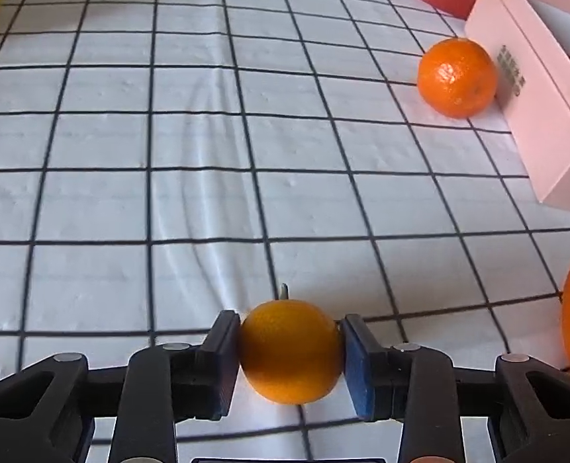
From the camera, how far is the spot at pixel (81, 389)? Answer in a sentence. In camera coordinates, the spot at pixel (81, 389) has a depth of 8.9 centimetres.
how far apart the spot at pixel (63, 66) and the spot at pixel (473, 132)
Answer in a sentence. Measured in 3D, the distance from the spot at pixel (63, 66) to the spot at pixel (473, 132) is 24.5 centimetres.
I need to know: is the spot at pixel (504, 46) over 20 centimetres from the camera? yes
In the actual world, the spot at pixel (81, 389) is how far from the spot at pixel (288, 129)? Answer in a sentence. In the real scene, the spot at pixel (81, 389) and the spot at pixel (288, 129) are separated by 18.6 centimetres, point to point.
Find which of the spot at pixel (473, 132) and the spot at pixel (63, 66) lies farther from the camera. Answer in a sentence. In terms of distance to the camera, between the spot at pixel (473, 132) and the spot at pixel (63, 66) the larger belongs to the spot at pixel (473, 132).
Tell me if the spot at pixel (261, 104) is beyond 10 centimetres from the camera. yes
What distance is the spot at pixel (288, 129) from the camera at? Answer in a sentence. The camera is separated from the spot at pixel (288, 129) by 25.0 centimetres.
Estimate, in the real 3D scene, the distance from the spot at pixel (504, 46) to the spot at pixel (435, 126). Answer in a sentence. The spot at pixel (504, 46) and the spot at pixel (435, 126) sit about 10.0 centimetres from each other.
